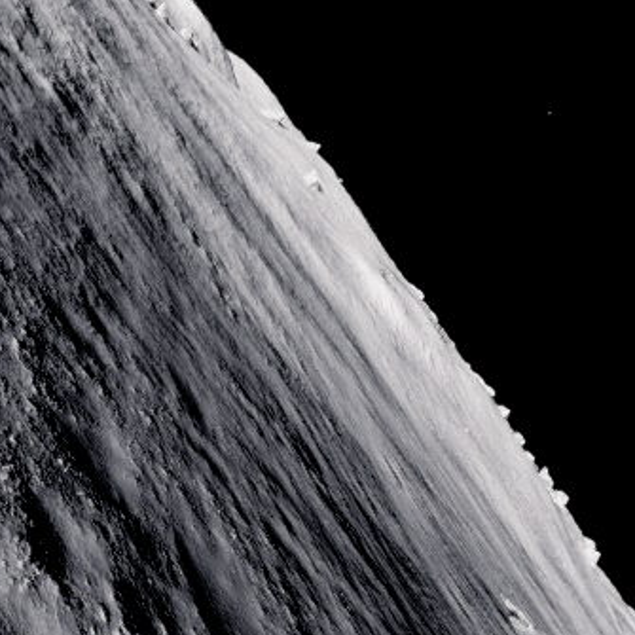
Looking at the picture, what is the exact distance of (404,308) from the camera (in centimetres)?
7904

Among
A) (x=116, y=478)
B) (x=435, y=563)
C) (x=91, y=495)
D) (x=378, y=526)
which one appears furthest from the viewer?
(x=435, y=563)

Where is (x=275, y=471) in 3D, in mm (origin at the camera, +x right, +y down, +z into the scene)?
(-795, 2627, 10939)

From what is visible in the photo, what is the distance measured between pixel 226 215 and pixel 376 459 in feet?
47.0

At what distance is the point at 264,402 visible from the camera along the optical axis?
14233mm

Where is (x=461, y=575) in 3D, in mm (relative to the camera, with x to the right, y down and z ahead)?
(5415, 9914, 25947)

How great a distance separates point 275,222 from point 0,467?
171 ft

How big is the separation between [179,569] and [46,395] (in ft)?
6.09

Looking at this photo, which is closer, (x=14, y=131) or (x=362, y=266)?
(x=14, y=131)

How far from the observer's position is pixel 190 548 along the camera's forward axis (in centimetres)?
574

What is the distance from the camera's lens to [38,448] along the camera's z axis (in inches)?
176

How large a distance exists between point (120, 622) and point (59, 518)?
773 mm

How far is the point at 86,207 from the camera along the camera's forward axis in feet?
37.3

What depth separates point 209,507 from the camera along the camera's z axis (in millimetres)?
6880

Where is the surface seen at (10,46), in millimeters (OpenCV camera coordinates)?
(-8206, -7240, 14650)

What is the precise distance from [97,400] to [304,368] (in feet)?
59.9

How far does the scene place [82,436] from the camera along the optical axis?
17.1 ft

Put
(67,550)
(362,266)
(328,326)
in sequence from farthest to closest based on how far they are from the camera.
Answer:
1. (362,266)
2. (328,326)
3. (67,550)

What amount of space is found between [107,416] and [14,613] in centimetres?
286

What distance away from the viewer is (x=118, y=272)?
1044 centimetres

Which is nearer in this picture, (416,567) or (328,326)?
(416,567)

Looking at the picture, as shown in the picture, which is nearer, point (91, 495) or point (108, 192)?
point (91, 495)

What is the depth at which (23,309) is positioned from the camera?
19.1ft
